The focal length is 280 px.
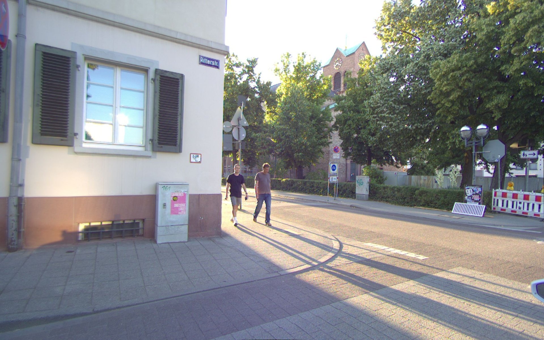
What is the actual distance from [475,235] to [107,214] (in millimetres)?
8445

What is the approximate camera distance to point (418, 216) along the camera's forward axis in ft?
36.0

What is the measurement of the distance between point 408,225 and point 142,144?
24.8 ft

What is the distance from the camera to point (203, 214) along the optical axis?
6299 mm

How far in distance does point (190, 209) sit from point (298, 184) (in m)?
17.3

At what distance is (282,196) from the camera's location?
17990 millimetres

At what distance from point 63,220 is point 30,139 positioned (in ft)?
4.68

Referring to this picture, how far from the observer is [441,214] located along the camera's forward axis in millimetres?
11478

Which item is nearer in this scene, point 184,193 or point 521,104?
point 184,193

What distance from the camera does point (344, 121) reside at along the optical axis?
40.7 metres

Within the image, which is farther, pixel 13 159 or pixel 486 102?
pixel 486 102

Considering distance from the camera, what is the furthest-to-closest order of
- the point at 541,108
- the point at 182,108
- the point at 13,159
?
the point at 541,108, the point at 182,108, the point at 13,159

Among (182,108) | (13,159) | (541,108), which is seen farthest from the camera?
(541,108)

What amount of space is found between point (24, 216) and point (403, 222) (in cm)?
941

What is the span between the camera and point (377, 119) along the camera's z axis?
683 inches

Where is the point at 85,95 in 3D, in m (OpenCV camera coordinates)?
(-3.83, -1.50, 5.68)

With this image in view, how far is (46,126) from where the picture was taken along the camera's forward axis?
15.6 ft

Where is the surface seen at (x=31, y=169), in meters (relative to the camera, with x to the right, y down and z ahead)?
(-4.13, -0.05, 4.76)

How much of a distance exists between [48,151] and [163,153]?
1.89 meters

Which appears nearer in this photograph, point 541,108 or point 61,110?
point 61,110

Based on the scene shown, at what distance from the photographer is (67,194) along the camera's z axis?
5.02 metres

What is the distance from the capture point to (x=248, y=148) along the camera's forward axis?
33.6m

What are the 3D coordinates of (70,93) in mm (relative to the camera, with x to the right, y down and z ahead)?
(-3590, -1332, 4911)
